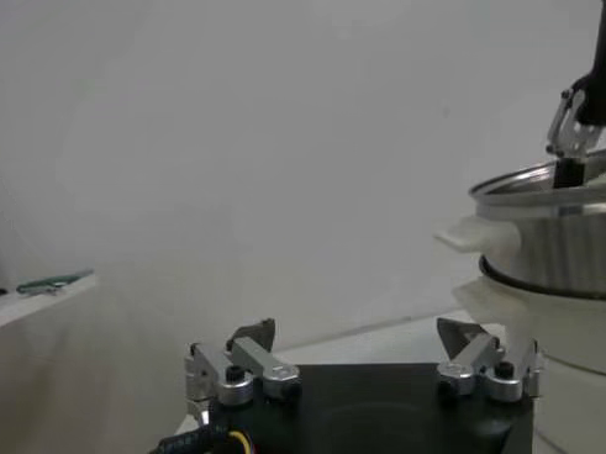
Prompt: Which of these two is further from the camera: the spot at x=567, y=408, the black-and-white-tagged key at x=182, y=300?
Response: no black-and-white-tagged key visible

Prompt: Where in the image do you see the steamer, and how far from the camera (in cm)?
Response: x=604, y=248, 22.7 centimetres

